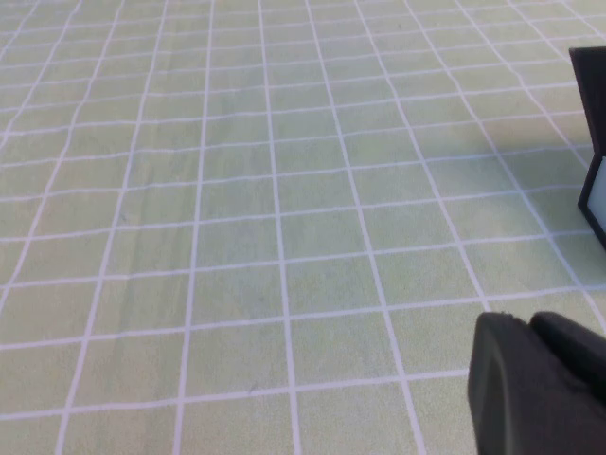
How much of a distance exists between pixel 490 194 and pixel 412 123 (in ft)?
0.291

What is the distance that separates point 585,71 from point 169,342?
249mm

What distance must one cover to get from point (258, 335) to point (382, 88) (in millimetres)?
247

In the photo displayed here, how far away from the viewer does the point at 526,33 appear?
49.5 centimetres

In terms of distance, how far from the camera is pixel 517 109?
0.408m

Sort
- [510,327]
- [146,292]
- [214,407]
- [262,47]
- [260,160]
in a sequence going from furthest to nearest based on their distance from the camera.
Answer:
[262,47]
[260,160]
[146,292]
[214,407]
[510,327]

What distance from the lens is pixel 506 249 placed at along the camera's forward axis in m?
0.306

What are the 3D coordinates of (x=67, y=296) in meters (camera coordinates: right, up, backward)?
(-0.120, -0.032, -0.299)

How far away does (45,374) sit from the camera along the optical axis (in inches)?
10.37

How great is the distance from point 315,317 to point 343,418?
0.055 meters

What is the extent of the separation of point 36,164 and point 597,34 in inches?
18.01

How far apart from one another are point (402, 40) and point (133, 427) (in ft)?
1.290

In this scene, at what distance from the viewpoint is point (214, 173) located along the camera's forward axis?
0.371m

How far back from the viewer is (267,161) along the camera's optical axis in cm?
37.9

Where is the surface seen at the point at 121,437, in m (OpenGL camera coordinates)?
(-0.073, -0.084, -0.238)

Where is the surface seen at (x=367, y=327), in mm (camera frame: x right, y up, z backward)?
(33, -44, -273)

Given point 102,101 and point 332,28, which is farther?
point 332,28

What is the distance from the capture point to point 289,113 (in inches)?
16.62

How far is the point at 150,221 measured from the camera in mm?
339

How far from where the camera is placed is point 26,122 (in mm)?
432

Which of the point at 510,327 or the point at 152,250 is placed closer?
the point at 510,327

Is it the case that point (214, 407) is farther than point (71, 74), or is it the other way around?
point (71, 74)

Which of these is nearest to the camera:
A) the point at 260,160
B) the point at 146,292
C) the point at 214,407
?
the point at 214,407
